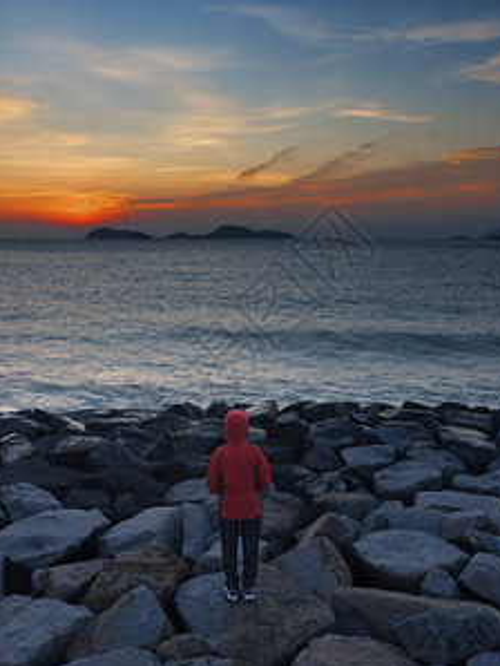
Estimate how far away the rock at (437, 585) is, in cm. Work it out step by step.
Edges: (419, 590), (460, 590)
True span ≈ 32.3 cm
Span in pixels = 460 − 419 = 41 px
Focal length ≈ 620 px
Distance = focal length × true span ÷ span in pixels = 620 × 32.3 ÷ 41 = 488.4 cm
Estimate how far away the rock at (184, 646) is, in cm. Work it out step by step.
Edges: (156, 653), (209, 642)
True span ≈ 36.6 cm
Span in pixels = √((209 − 156)² + (653 − 642)²) = 54 px
Distance = focal length × true span ÷ span in pixels = 620 × 36.6 ÷ 54 = 420.2 cm
